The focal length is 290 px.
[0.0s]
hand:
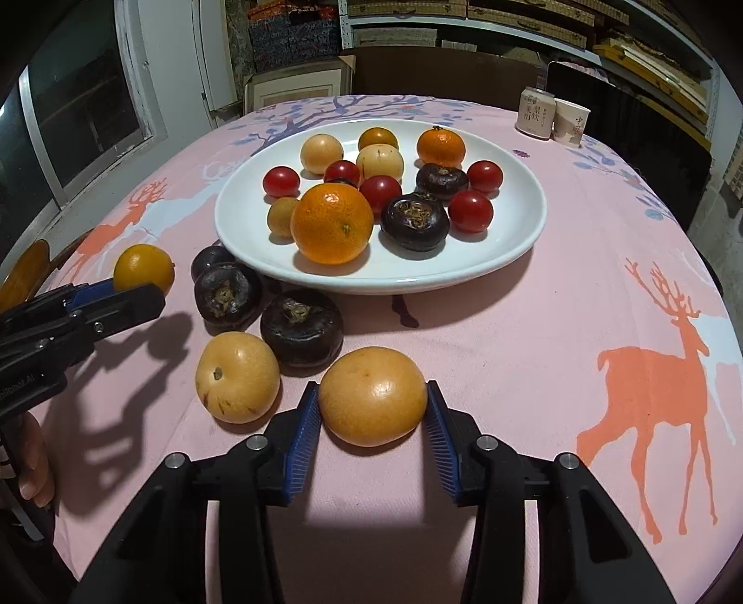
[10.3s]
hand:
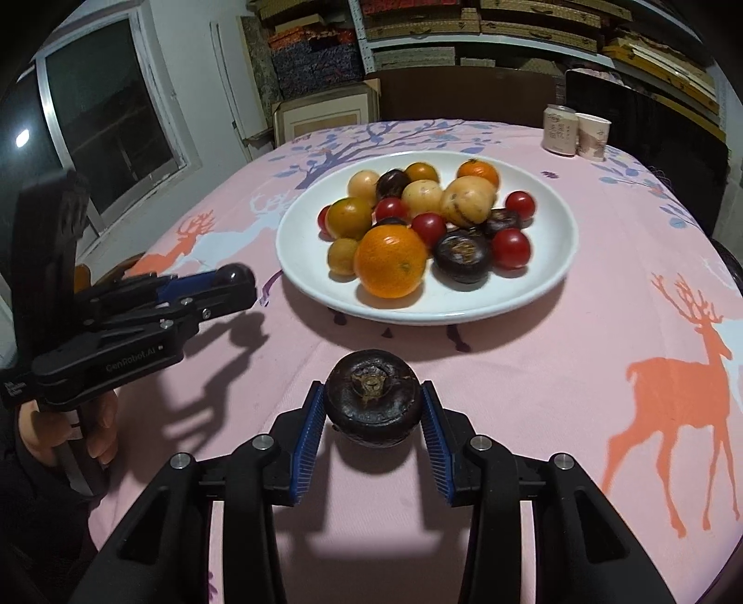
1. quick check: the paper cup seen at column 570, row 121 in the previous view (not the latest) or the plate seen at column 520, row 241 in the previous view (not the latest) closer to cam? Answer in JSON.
{"value": "plate"}
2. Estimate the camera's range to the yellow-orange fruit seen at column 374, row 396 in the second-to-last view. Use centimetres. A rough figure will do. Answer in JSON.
{"value_cm": 10}
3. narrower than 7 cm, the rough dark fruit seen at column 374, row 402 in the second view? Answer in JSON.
{"value": true}
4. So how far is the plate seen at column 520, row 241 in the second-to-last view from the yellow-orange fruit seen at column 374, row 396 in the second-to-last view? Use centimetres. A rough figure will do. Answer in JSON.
{"value_cm": 12}
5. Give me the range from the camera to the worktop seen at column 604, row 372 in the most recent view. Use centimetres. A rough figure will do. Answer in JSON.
{"value_cm": 13}
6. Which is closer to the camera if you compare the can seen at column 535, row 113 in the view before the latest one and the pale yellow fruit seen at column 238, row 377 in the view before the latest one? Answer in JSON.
{"value": "pale yellow fruit"}
